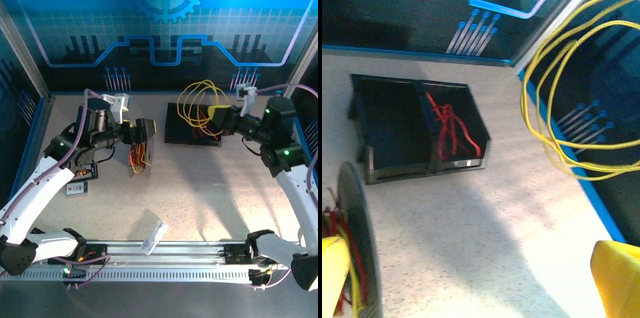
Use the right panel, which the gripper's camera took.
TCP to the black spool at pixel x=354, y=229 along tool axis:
12 cm
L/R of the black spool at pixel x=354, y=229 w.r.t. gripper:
left
